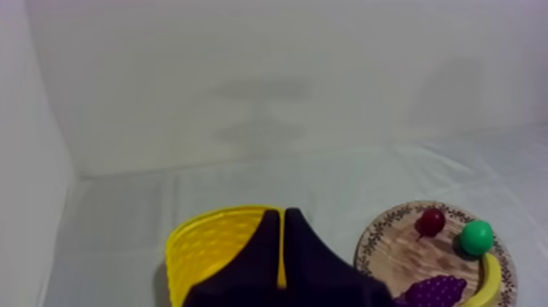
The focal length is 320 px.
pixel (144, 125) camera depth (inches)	25.2
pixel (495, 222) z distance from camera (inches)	22.2
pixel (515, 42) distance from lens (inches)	26.9
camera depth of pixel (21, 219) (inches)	16.5
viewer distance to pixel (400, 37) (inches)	24.9
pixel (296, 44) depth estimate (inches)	23.9
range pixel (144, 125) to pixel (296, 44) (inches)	14.3
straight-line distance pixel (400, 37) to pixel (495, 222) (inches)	18.4
